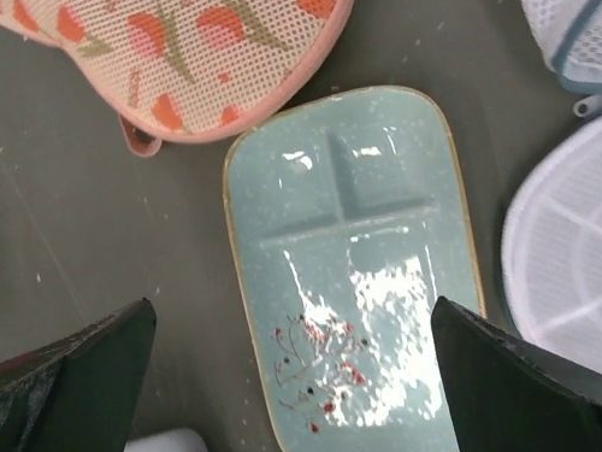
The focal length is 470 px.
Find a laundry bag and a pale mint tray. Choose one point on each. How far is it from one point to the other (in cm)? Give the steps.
Laundry bag: at (196, 43), depth ≈ 25.5 cm
Pale mint tray: at (348, 223), depth ≈ 27.8 cm
Gap in the image plane ≈ 12.8 cm
Depth gap = 27.8 − 25.5 = 2.3 cm
Straight-line distance = √(gap in the image plane² + depth gap²) = √(12.8² + 2.3²) = 13.0 cm
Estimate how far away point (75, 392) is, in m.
0.10
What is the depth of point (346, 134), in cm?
26.9
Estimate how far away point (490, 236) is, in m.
0.26
